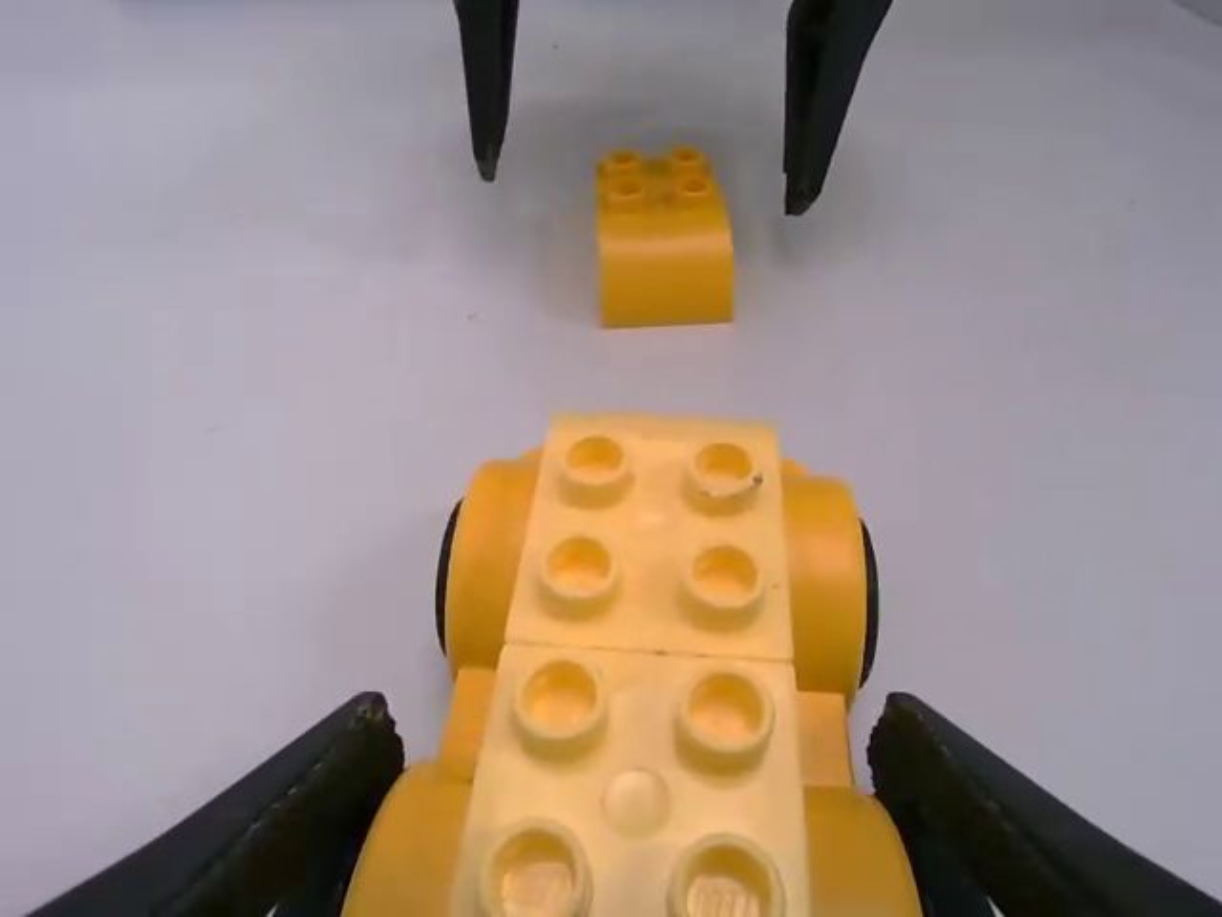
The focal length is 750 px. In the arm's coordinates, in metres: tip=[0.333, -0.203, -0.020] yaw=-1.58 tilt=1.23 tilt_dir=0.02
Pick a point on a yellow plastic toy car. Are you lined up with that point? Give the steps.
Yellow plastic toy car: at (653, 526)
Spot straight below the gripper: (631, 736)
Gap right in the picture ≈ 0.004 m
Gap up in the picture ≈ 0.017 m
Picture right, in the arm's axes = (cos(yaw), sin(yaw)) = (cos(-1.58), sin(-1.58)) = (-0.009, -1.000)
Picture up, in the arm's axes = (-sin(yaw), cos(yaw)) = (1.000, -0.009)
Move = gap right × picture right + gap up × picture up = 0.004 × (-0.009, -1.000) + 0.017 × (1.000, -0.009) = (0.017, -0.004) m
Target = tip + move = (0.333, -0.203) + (0.017, -0.004) = (0.350, -0.207) m
Length of the move = √(0.017² + (-0.004)²) = 0.017 m
Lined up (within 0.02 m)? 0.017 < 0.02, so yes
